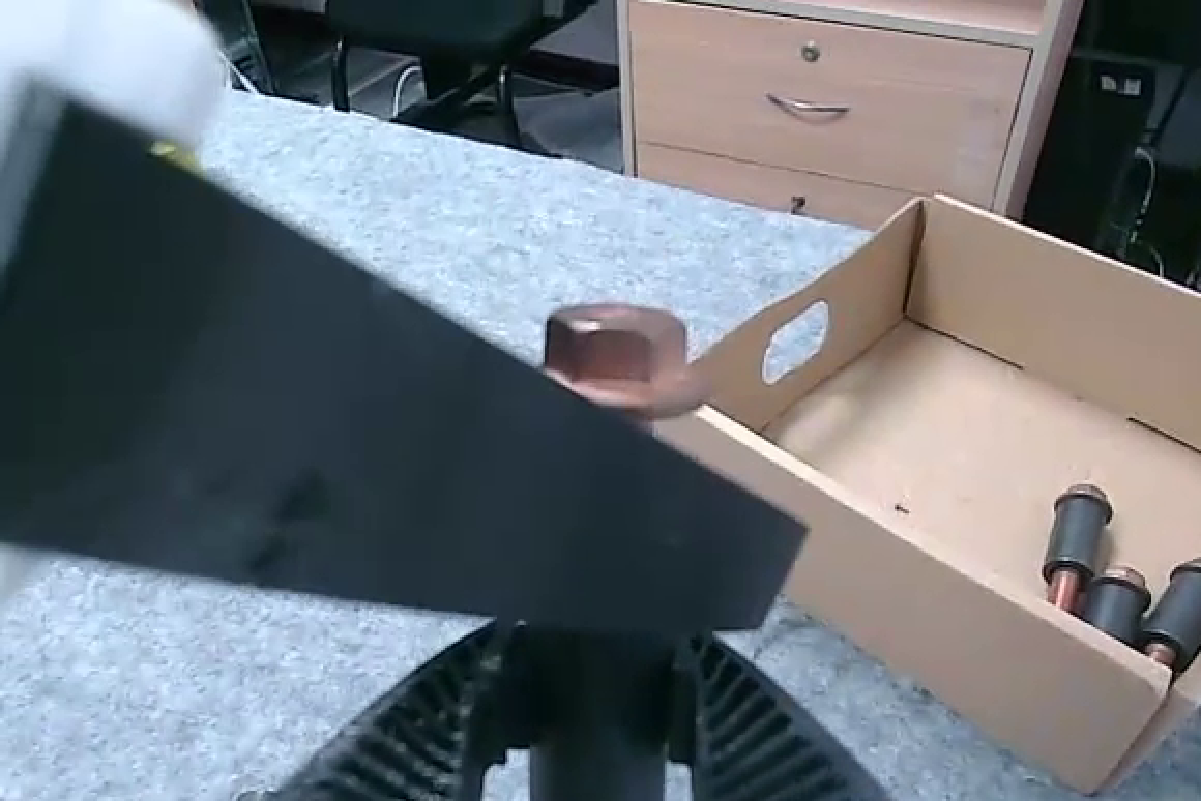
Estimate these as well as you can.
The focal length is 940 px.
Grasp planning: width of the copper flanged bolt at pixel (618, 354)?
1.6 centimeters
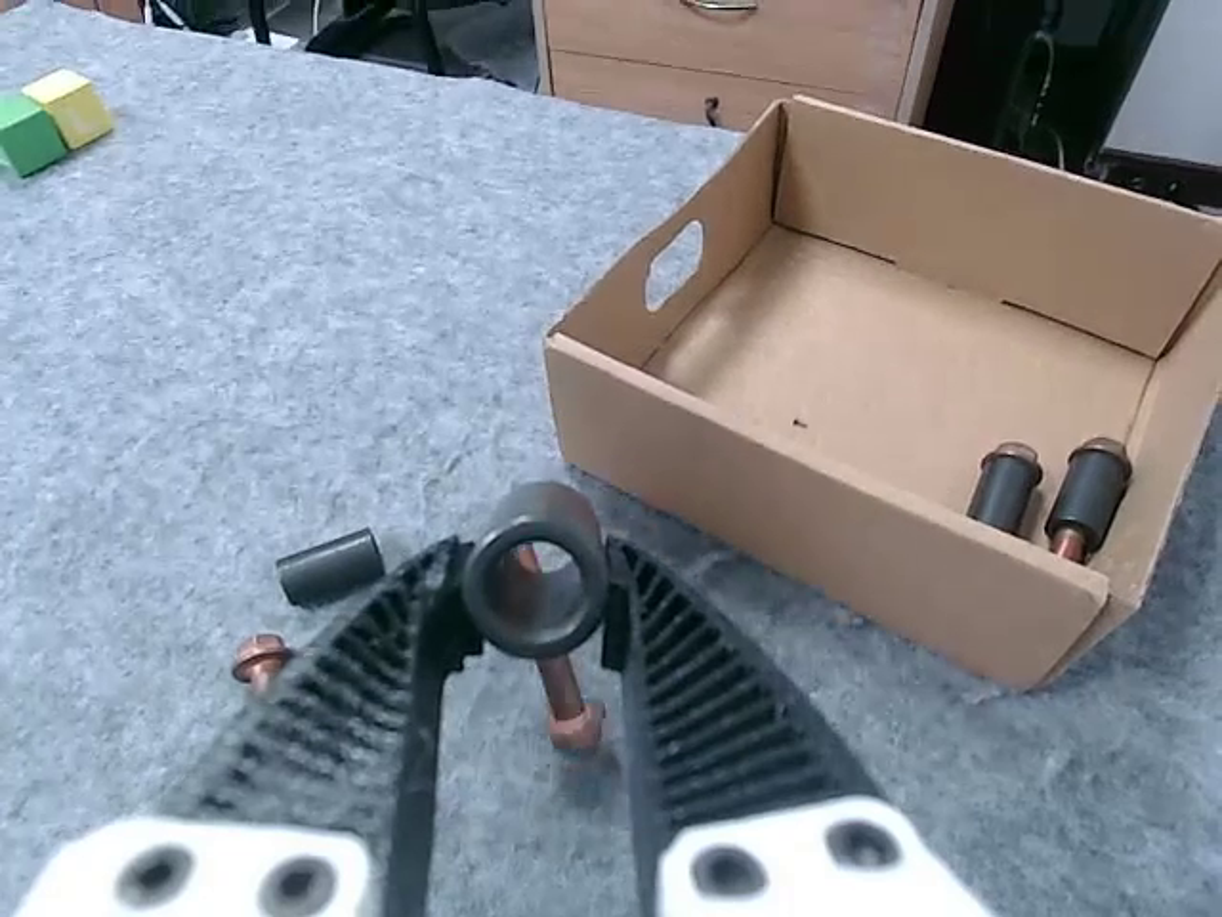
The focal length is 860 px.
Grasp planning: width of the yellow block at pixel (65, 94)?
3.1 centimeters
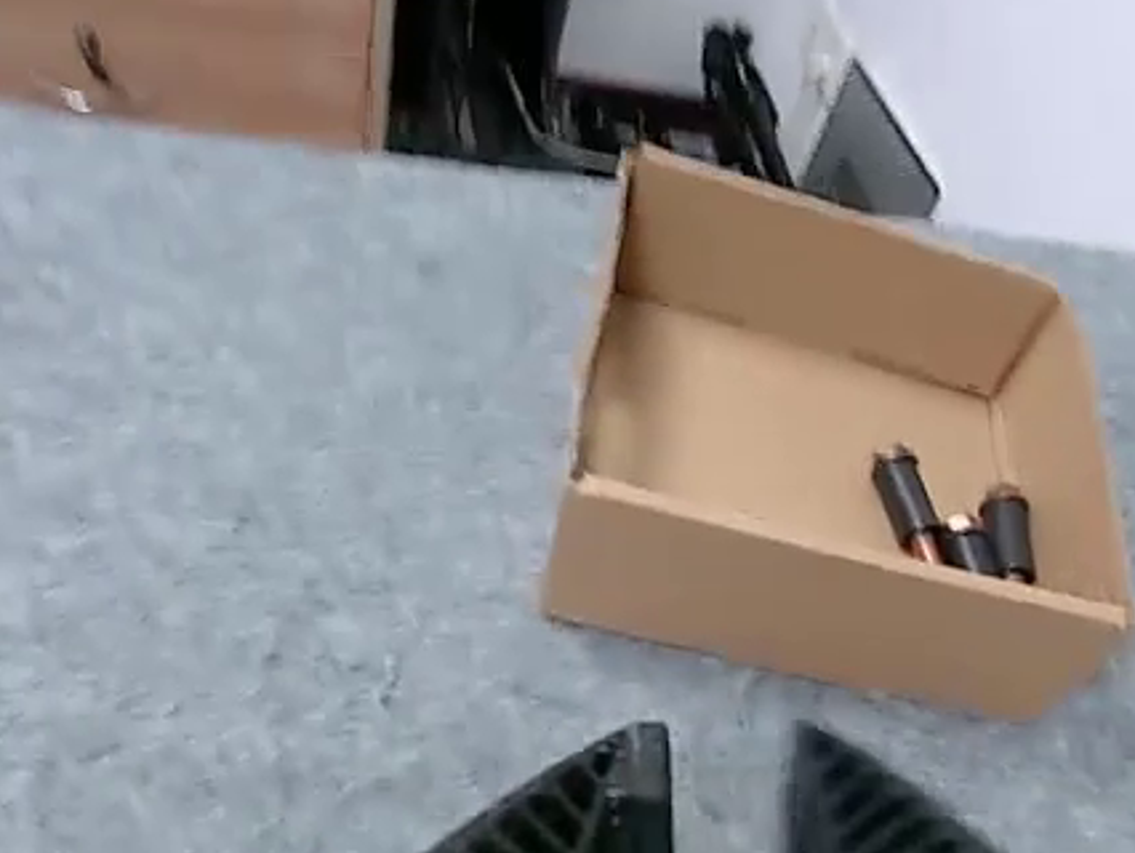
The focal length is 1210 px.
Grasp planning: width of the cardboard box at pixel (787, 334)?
20.6 centimeters
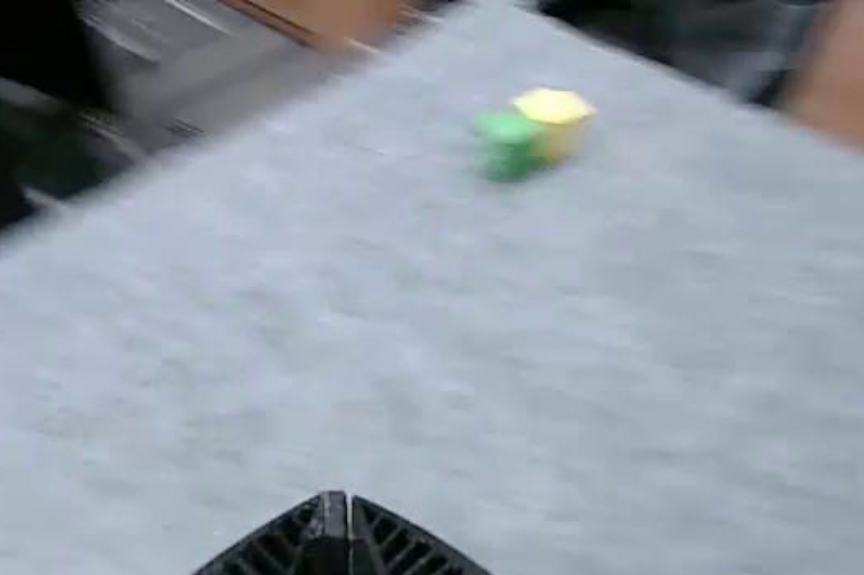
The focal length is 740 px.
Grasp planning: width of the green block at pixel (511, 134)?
3.0 centimeters
